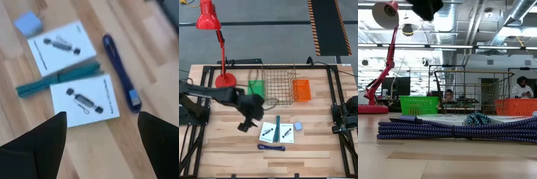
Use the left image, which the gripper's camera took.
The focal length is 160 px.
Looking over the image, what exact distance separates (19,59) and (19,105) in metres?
0.093

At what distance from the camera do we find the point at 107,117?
0.963ft

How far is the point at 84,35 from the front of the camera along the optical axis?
328mm

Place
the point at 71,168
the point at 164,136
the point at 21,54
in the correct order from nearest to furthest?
the point at 164,136, the point at 71,168, the point at 21,54

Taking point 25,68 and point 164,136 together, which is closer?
point 164,136

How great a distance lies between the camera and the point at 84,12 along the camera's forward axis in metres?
0.357

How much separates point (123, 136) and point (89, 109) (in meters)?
0.082

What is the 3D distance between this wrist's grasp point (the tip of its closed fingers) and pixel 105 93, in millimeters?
195

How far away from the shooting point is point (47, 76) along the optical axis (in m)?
0.308

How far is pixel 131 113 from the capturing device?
1.021 ft

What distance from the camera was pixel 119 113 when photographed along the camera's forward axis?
31.0 cm

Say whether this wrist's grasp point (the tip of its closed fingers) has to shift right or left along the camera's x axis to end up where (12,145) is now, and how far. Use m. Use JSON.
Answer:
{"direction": "left", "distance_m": 0.040}

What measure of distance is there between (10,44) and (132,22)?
0.266 m

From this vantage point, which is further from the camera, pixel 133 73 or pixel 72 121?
pixel 133 73

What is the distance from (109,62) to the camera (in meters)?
0.334

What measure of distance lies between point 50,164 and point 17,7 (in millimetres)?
375

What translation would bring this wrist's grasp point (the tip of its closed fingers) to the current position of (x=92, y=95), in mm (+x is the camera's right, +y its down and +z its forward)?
(-4, -9, 191)

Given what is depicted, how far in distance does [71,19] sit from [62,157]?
0.283m

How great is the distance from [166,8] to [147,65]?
152 mm

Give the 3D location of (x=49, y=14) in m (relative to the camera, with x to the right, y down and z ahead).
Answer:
(-0.087, -0.163, 0.351)

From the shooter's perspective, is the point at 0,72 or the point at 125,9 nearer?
the point at 0,72

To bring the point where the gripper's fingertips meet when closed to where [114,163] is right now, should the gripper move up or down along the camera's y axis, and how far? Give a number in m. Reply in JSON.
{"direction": "down", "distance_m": 0.114}

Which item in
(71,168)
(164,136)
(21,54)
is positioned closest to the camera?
(164,136)

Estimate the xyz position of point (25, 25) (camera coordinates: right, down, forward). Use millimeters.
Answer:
(-126, -125, 314)

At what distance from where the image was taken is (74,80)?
1.007 feet

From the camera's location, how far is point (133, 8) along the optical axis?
36.8 cm

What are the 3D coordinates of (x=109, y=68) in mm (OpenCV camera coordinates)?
(40, -42, 330)
